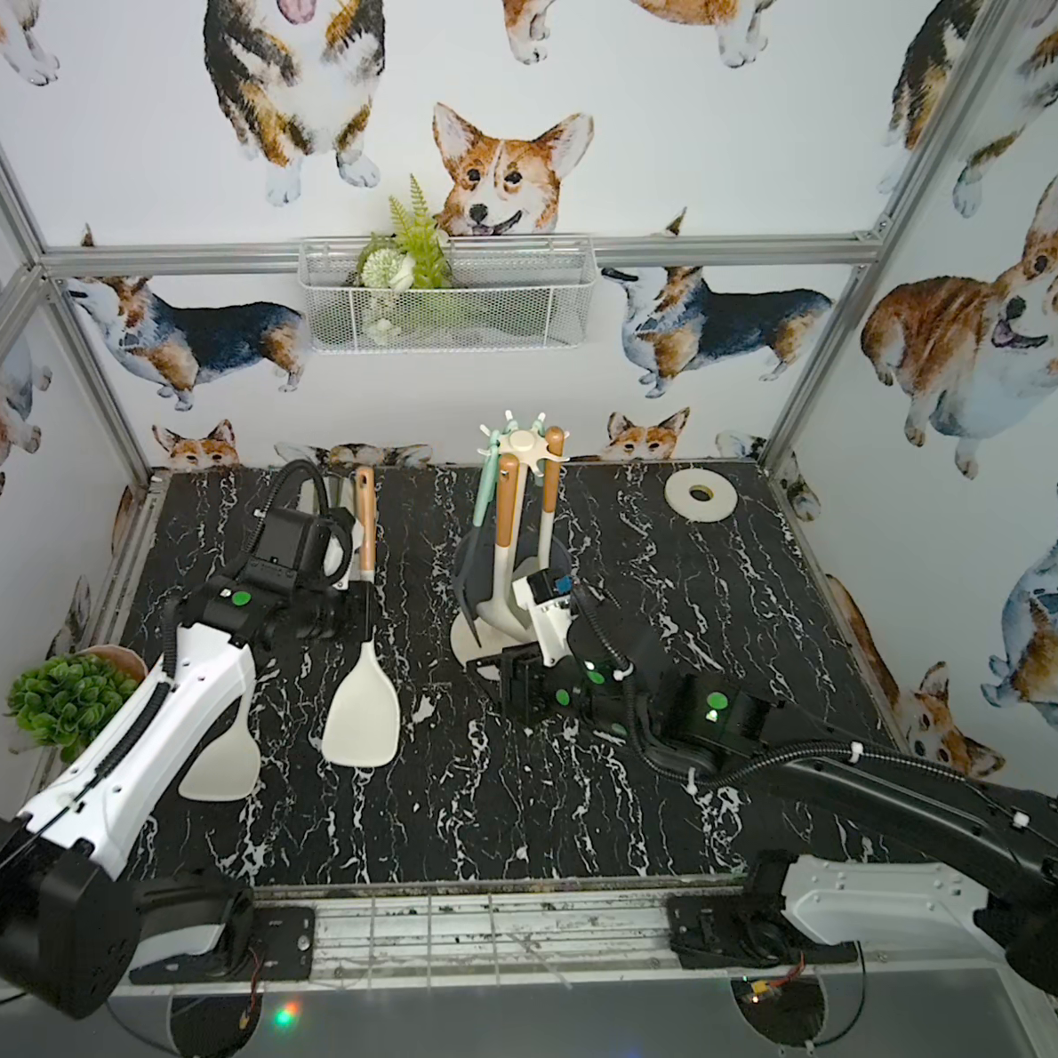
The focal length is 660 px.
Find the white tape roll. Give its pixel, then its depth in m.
(722, 503), 1.180 m
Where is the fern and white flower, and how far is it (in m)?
(413, 257), 0.831 m
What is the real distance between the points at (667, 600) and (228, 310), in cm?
81.5
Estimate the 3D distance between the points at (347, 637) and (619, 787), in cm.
43.4
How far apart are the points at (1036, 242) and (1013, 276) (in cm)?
3.9
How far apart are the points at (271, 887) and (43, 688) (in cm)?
35.7
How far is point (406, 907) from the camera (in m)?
0.784
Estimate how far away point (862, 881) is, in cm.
58.5
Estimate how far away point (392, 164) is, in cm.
87.0
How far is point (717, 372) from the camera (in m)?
1.129
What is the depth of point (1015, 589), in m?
0.774
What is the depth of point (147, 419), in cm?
117.1
